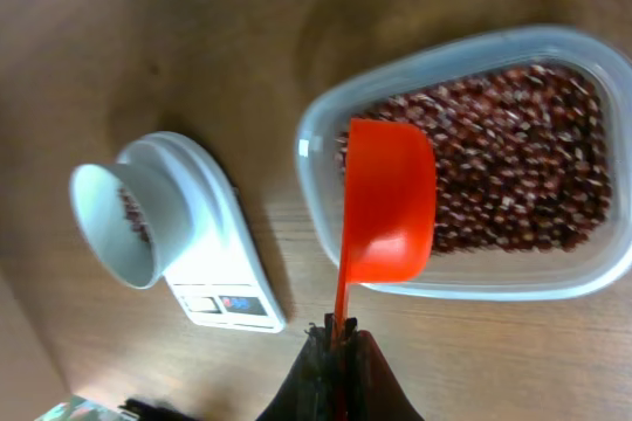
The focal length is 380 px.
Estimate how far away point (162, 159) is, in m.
0.340
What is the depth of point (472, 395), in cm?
30.6
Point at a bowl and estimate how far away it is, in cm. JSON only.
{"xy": [495, 275], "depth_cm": 19.0}
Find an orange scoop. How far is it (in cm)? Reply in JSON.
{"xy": [391, 177], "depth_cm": 10.7}
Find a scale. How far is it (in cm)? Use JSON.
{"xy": [217, 281], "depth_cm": 39.5}
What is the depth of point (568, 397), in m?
0.264
